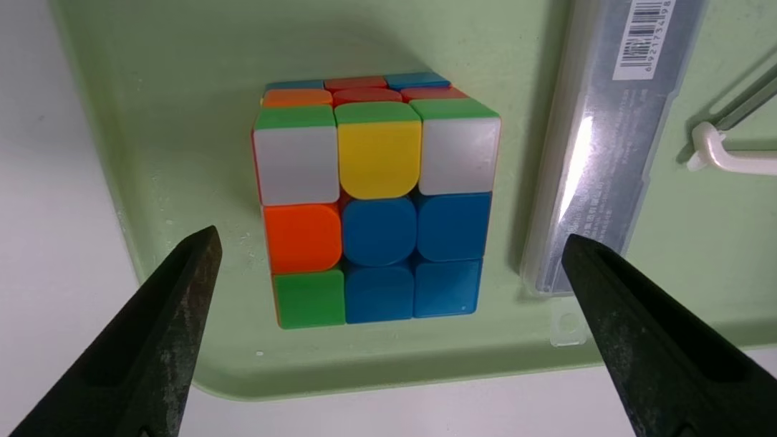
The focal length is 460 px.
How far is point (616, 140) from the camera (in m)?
0.149
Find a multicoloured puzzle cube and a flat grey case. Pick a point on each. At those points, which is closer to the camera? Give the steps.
Multicoloured puzzle cube: pixel (377, 215), depth ≈ 11.0 cm
Flat grey case: pixel (606, 144), depth ≈ 14.9 cm
Comparison: 11.0 < 14.9
Closer: multicoloured puzzle cube
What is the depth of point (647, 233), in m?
0.188
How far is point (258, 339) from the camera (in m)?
0.195
